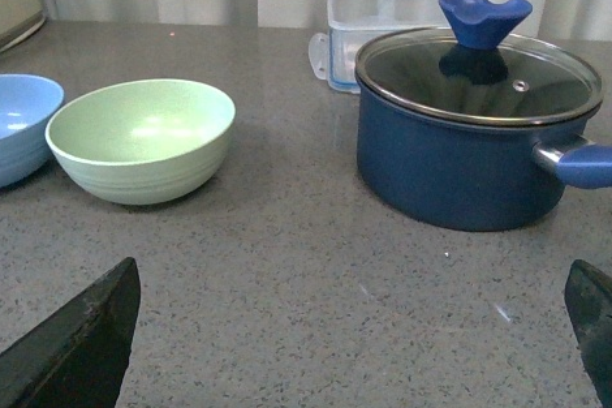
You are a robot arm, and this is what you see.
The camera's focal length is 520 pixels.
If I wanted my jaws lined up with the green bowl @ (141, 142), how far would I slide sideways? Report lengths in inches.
Should be 5.5 in left.
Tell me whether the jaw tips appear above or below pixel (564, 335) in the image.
In the image, the jaw tips are above pixel (564, 335).
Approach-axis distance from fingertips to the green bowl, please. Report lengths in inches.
About 11.9 in.
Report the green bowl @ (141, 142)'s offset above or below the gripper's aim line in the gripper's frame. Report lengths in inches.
Shift 5.4 in down.
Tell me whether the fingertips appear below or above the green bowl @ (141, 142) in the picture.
The fingertips appear below the green bowl @ (141, 142) in the picture.
